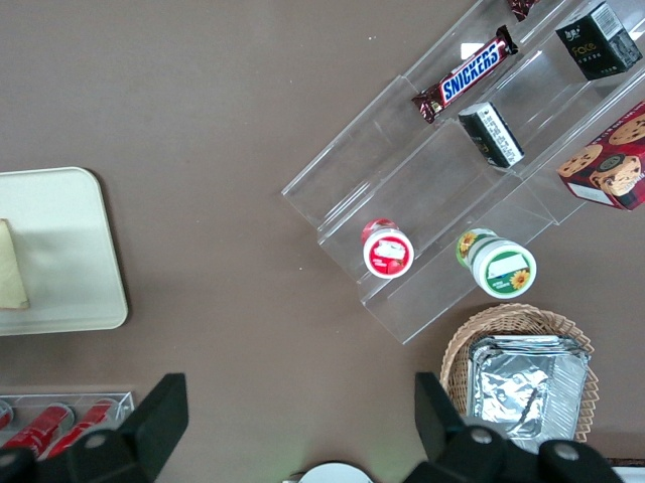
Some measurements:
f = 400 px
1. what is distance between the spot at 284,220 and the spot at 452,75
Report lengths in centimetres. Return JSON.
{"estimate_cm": 29.9}
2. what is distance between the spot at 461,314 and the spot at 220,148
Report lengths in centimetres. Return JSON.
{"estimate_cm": 45.1}
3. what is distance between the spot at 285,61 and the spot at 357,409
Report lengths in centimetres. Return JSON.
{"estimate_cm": 55.7}
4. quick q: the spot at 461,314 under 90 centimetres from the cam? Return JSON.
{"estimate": true}
